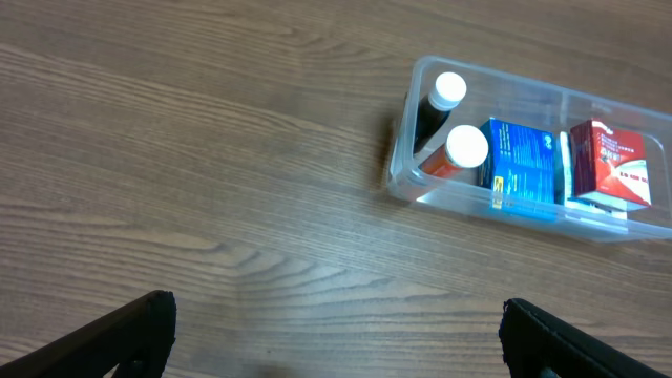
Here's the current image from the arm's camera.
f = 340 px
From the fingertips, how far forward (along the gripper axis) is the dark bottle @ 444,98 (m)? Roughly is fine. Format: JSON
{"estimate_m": 0.24}
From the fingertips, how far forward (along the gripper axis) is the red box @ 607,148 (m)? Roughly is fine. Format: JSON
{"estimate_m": 0.28}
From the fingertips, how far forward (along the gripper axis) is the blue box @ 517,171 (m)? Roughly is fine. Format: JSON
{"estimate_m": 0.28}
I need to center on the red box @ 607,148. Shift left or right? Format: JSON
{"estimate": "right"}
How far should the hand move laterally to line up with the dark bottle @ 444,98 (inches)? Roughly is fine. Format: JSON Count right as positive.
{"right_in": 4}
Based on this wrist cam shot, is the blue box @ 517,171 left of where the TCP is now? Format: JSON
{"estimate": false}
